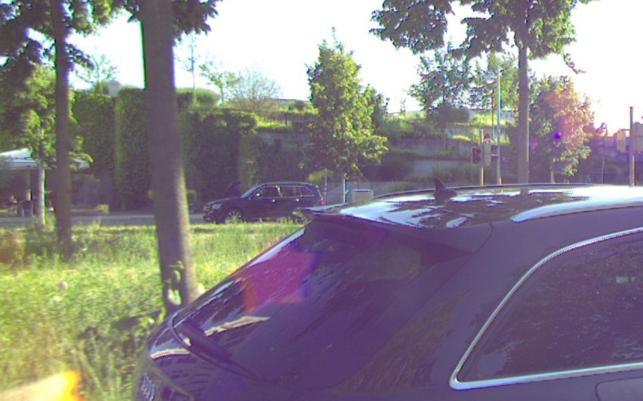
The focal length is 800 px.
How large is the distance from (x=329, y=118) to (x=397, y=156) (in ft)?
60.0

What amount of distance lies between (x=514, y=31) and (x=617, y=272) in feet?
58.7

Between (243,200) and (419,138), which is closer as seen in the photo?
(243,200)

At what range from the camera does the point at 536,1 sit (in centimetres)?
2021

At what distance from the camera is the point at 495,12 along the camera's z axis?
19.7 m

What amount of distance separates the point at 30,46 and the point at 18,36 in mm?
253

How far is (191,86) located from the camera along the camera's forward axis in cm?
5126

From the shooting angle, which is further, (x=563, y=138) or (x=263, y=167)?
(x=263, y=167)

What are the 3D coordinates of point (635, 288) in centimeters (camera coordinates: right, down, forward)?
(85, 23, 208)

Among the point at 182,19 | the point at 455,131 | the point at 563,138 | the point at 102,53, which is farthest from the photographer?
the point at 102,53

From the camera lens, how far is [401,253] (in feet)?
6.53

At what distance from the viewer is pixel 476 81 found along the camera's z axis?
195ft

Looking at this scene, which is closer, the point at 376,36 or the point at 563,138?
the point at 376,36

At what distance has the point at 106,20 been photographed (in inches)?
736

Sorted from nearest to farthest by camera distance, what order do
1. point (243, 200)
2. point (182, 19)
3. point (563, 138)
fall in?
point (243, 200) < point (182, 19) < point (563, 138)

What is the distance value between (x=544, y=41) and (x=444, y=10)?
8.18 feet

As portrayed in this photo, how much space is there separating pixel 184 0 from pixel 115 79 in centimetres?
3871

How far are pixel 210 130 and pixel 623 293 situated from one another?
154ft

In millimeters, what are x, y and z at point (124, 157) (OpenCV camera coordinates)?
(-11131, -2451, 49835)

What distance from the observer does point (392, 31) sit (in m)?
19.2

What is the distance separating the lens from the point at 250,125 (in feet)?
161

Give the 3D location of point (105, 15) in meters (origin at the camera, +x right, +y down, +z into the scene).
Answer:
(-4.57, -3.90, 18.55)

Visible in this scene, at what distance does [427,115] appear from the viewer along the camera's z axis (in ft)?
207
